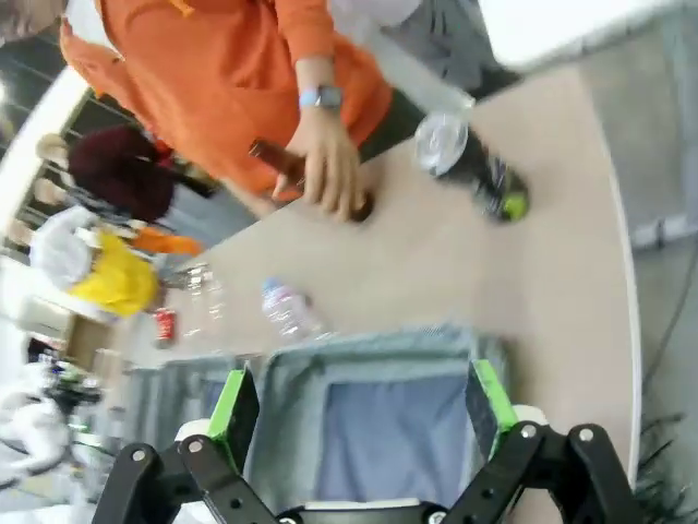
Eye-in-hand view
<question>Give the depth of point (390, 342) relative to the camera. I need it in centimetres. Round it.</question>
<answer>36 cm</answer>
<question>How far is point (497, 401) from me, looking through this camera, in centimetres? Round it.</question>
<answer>11 cm</answer>
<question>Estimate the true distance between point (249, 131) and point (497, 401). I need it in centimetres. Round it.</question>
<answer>69 cm</answer>
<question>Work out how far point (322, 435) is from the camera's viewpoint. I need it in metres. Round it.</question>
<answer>0.46 m</answer>
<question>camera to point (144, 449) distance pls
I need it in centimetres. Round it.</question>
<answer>9 cm</answer>
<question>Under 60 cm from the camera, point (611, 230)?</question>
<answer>yes</answer>
